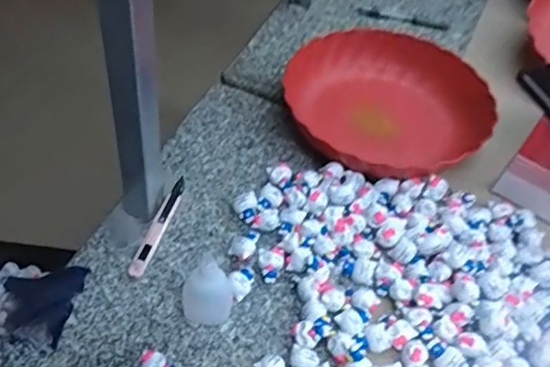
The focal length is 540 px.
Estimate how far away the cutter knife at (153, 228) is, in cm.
57.1
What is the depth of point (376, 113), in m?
0.64
